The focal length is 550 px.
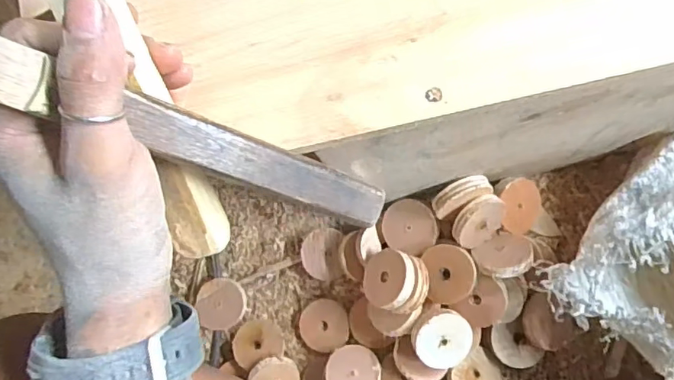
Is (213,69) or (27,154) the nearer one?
(27,154)

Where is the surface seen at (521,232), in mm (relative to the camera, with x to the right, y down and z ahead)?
(172, 39, 512)

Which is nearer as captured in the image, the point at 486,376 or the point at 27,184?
the point at 27,184

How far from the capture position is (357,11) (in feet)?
0.871

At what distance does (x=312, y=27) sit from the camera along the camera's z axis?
268 millimetres

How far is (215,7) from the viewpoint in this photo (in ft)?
0.904

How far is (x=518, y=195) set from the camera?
501mm

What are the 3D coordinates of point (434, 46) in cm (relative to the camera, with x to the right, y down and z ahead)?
(4.6, -6.7, 25.7)

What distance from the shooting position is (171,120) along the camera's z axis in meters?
0.216

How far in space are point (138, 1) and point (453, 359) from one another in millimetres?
376

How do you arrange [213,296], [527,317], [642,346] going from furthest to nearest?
[213,296] → [527,317] → [642,346]

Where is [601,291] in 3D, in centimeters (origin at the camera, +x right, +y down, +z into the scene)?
(23.1, 8.8, 47.9)

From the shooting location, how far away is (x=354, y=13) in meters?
0.266

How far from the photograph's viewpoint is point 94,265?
207 millimetres

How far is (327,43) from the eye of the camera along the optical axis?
265 mm

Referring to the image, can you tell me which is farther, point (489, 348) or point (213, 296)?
point (213, 296)

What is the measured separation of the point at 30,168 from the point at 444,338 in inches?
14.63

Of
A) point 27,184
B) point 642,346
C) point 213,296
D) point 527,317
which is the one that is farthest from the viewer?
point 213,296

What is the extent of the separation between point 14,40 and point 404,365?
1.351 ft

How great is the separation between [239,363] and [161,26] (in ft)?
1.226

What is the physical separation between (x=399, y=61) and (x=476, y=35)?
0.122 ft

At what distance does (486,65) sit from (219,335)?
1.413 ft

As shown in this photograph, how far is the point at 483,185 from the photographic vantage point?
0.458 meters
